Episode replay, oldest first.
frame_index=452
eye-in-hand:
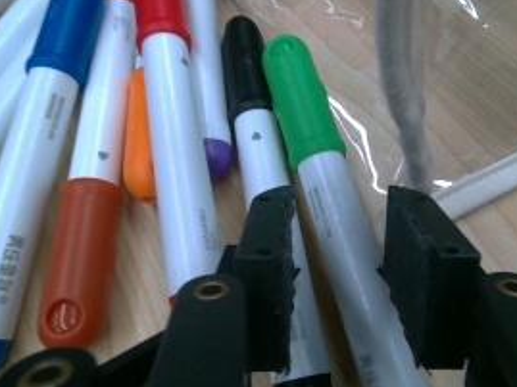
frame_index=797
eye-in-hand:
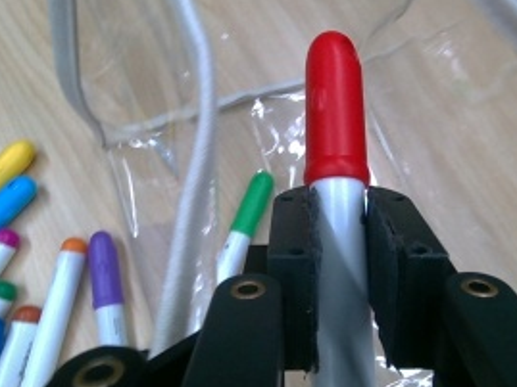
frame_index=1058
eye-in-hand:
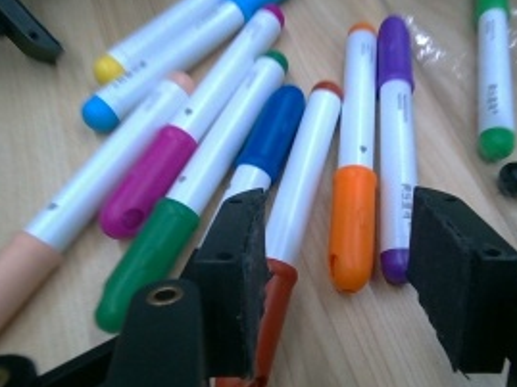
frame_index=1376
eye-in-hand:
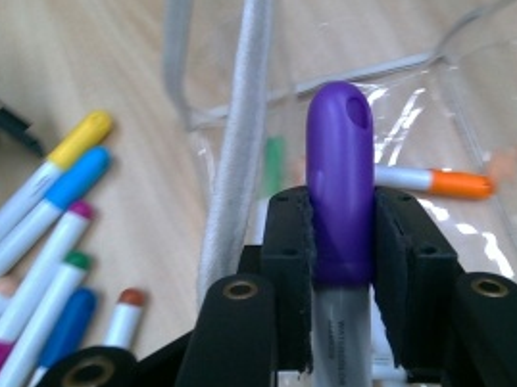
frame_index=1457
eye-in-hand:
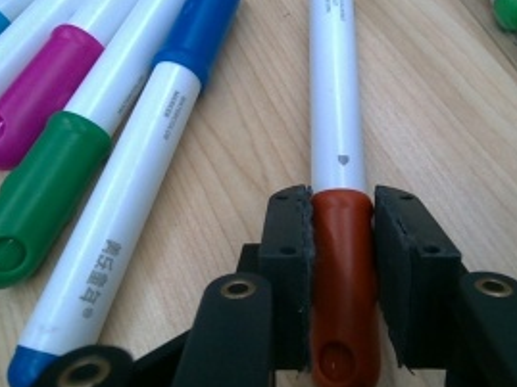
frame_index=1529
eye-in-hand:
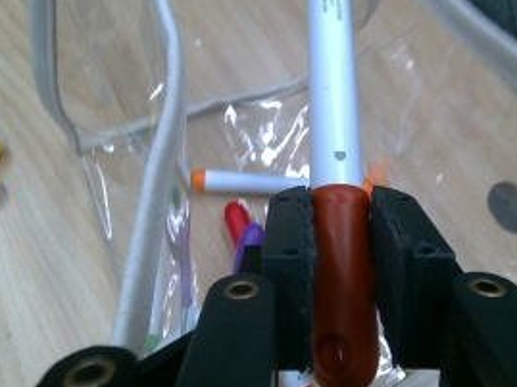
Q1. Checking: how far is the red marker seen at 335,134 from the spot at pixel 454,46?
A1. 33.2cm.

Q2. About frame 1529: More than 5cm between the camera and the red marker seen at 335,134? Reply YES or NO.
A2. YES.

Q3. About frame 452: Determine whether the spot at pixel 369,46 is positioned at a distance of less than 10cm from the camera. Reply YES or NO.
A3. NO.

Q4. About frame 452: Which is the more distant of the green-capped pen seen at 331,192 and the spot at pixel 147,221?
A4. The spot at pixel 147,221.

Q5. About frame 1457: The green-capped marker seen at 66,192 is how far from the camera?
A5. 11.4cm.

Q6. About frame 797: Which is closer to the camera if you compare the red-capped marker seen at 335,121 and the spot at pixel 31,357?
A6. The red-capped marker seen at 335,121.

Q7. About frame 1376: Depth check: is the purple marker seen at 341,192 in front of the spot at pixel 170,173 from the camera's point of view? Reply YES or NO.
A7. YES.

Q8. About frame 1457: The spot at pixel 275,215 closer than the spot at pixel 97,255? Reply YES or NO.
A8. YES.

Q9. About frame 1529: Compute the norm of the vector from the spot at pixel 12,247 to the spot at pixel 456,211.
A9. 31.2cm.

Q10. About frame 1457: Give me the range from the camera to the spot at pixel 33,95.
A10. 12.3cm.

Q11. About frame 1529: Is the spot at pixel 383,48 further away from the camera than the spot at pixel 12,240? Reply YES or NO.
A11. YES.

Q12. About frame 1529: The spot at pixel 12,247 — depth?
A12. 28.0cm.

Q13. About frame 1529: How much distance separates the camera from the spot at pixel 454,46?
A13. 38.1cm.

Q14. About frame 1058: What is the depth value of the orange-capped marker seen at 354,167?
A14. 15.9cm.

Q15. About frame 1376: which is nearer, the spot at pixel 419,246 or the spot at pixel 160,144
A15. The spot at pixel 419,246.

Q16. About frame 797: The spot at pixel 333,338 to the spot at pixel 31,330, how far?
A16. 21.9cm.

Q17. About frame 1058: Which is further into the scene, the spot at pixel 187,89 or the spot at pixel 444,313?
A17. The spot at pixel 187,89.

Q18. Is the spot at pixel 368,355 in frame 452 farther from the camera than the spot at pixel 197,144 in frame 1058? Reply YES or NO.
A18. NO.

